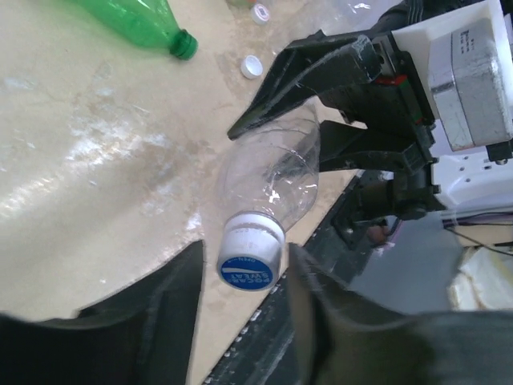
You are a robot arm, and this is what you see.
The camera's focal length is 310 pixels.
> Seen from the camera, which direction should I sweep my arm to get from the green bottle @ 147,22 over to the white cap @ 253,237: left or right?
right
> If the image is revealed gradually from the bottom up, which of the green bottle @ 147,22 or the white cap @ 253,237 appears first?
the white cap
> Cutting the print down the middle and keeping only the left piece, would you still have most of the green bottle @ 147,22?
yes
